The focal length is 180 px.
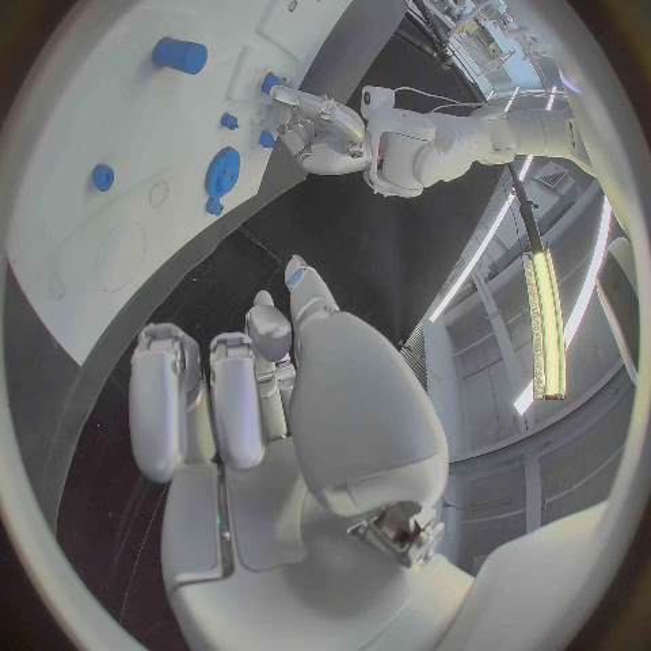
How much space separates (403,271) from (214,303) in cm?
111.0

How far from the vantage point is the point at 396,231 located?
3.310 feet

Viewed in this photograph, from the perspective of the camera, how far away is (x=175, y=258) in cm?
21.3

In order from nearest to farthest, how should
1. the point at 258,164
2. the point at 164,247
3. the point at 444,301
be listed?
the point at 164,247 → the point at 258,164 → the point at 444,301

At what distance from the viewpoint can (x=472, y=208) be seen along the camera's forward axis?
0.93 meters

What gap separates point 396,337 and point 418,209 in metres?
0.76

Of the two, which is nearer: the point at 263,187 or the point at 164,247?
the point at 164,247

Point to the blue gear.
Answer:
[223,168]

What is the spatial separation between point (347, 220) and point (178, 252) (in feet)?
3.05

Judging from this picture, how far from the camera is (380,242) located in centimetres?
103.6

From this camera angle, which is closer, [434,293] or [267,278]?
[267,278]

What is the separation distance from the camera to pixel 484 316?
2.19 meters

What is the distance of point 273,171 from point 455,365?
9.941ft

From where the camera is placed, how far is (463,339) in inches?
96.40

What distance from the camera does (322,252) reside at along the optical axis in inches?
40.91

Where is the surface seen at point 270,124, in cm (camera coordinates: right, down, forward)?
(-8.1, -26.4, 22.6)

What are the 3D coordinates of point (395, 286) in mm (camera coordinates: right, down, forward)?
(510, -205, 1168)

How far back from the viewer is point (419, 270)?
1126 mm
